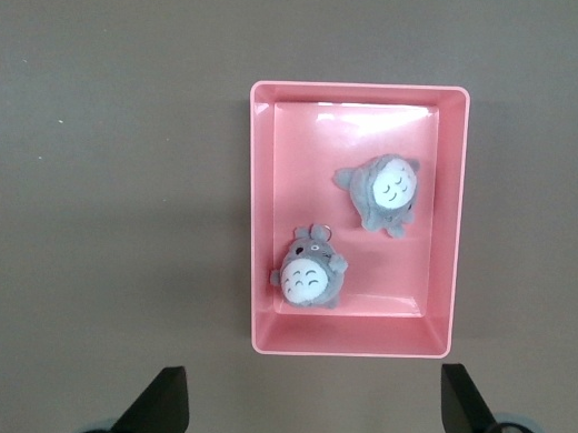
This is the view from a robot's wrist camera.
If the gripper wants to steer clear of the pink bin at <314, 130>, which way should it move laterally?
1. left
2. right
Answer: 2.
Quick one: left or right to line the gripper up with the small grey plush toy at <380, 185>?
1. left
2. right
Answer: 2.
Which vertical image direction should the gripper follow to keep its distance from the pink bin at <314, 130>?
1. up
2. down
Answer: 2.
Avoiding the small grey plush toy: gripper up or down in frame?
1. up
2. down
Answer: 2.
